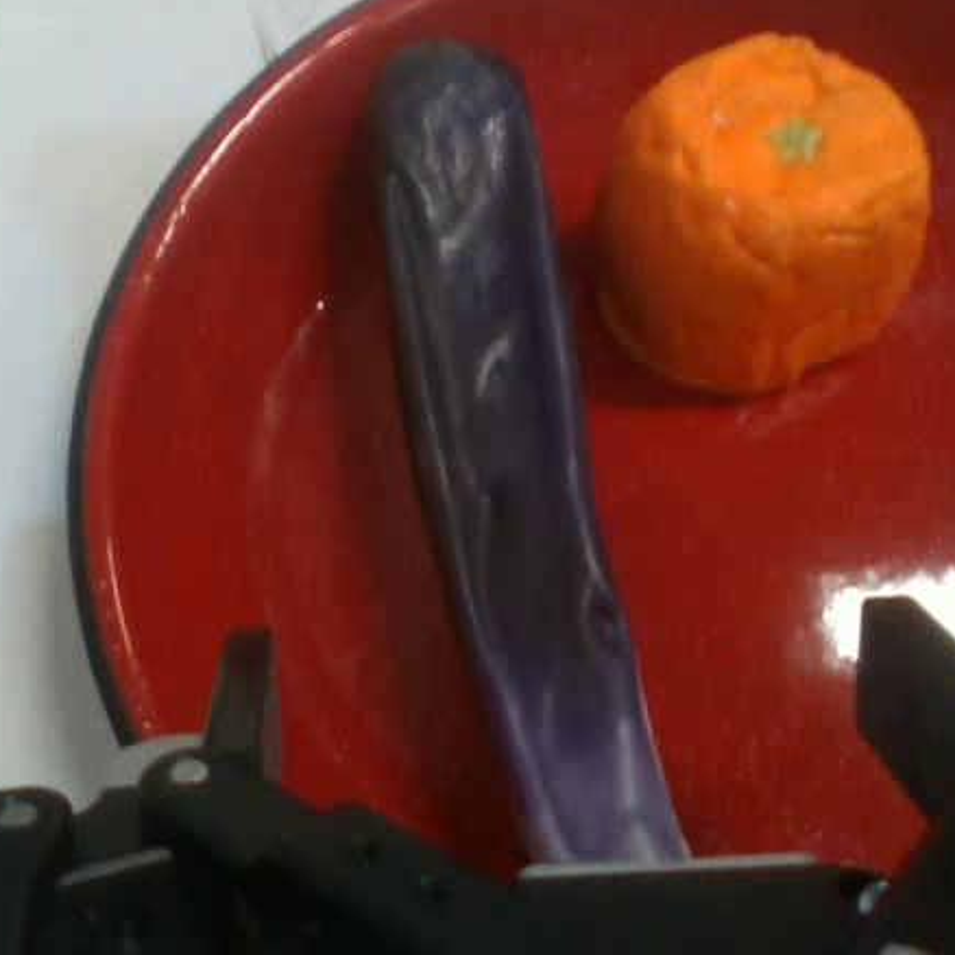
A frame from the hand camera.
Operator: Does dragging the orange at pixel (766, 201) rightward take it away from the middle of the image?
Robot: Yes
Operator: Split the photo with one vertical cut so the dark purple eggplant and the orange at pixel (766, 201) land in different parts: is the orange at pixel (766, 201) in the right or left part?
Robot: Right
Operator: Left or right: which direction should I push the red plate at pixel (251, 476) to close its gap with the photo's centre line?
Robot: Right
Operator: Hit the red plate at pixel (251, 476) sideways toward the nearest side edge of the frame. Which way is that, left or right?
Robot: Left
